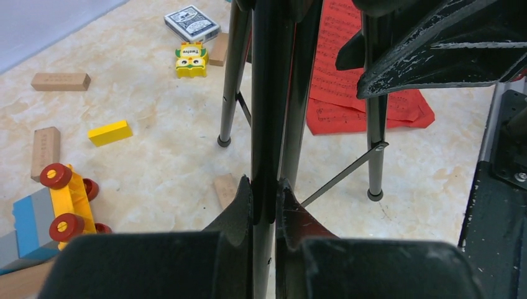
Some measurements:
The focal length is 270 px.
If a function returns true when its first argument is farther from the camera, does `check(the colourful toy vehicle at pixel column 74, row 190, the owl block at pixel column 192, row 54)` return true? no
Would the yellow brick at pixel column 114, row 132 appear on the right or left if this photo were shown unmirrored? left
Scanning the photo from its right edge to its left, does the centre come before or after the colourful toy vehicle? before
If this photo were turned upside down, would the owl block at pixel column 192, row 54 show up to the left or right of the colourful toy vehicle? left
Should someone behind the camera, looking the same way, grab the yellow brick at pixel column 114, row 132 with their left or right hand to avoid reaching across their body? left
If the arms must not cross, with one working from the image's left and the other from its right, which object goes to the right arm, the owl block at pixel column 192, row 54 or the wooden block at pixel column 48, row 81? the owl block
